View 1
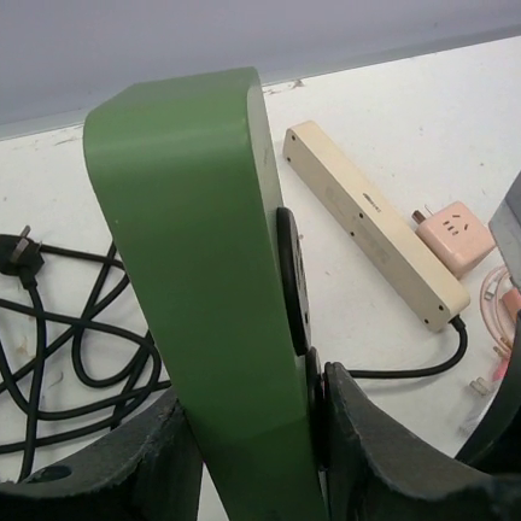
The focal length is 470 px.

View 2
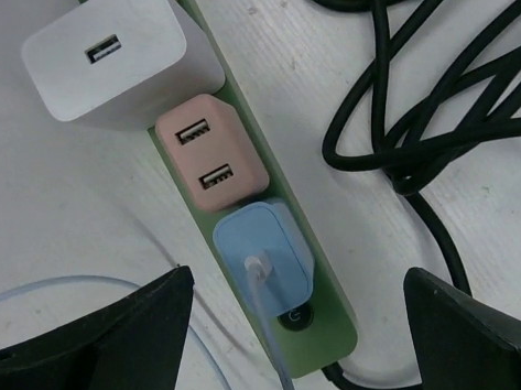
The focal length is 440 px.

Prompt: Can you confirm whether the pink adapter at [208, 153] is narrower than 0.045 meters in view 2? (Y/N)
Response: Y

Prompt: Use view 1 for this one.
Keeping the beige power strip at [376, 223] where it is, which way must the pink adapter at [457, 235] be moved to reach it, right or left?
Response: left

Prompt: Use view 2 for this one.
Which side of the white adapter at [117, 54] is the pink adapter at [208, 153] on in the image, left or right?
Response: right

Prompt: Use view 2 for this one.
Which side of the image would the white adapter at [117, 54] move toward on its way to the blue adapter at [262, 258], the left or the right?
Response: right

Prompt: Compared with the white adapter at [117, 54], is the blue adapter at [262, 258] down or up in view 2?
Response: down

